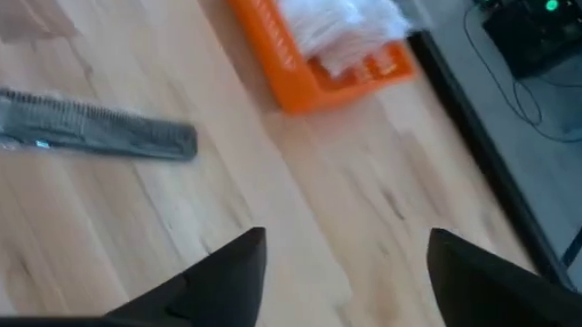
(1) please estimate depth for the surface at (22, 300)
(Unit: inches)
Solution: Roughly 7.1 in from the viewpoint.
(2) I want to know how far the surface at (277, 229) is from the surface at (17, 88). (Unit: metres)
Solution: I get 0.170 m.
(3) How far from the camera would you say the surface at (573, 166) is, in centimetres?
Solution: Around 247.2 cm.
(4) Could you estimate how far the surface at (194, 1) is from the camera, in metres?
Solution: Close to 0.296 m.
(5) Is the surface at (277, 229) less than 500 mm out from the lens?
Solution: Yes
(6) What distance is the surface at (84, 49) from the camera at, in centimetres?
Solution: It's 24.0 cm away.
